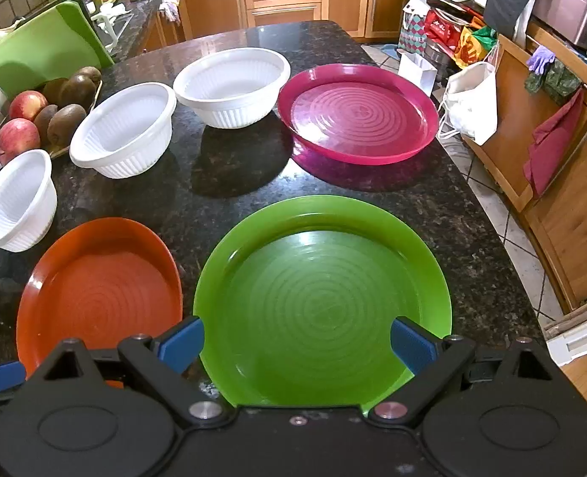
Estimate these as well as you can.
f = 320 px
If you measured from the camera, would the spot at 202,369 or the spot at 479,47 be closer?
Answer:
Pretty sure it's the spot at 202,369.
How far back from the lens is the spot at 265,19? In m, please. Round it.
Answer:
Looks like 2.11 metres.
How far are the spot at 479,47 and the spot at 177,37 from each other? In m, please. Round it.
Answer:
Around 2.13 metres, point to point.
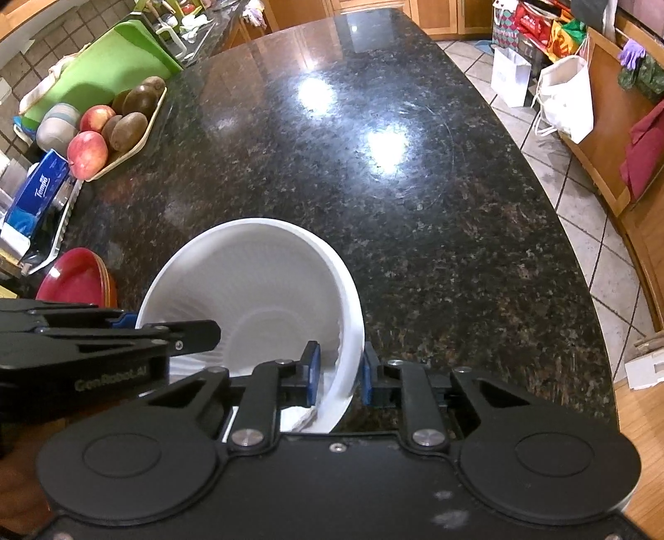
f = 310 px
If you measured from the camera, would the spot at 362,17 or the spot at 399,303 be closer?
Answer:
Pretty sure it's the spot at 399,303.
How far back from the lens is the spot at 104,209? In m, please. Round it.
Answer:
Looks like 0.34 metres.
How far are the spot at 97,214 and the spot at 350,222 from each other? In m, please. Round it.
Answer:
Around 0.38 metres, point to point.
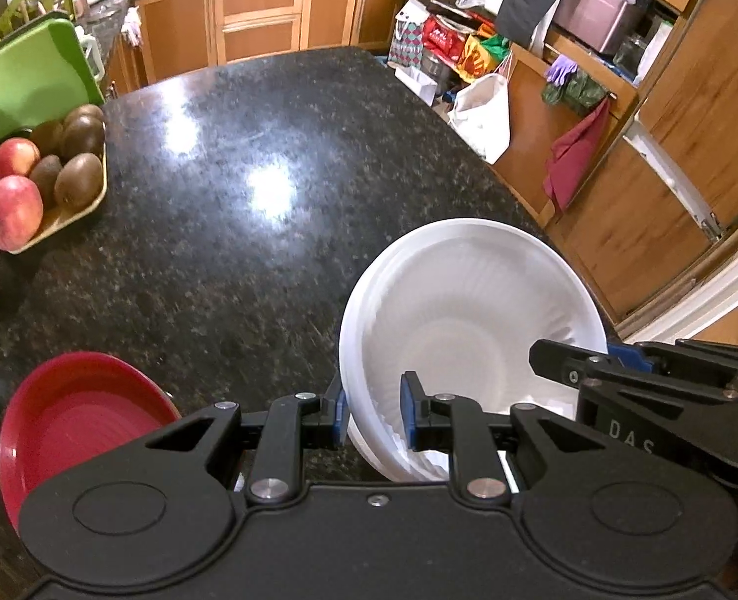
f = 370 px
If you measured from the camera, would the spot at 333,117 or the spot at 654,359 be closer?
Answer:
Pretty sure it's the spot at 654,359.
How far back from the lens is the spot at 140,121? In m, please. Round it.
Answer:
Looks like 0.40 metres.
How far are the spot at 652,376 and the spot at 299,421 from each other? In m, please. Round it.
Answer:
Around 0.12 metres, point to point.
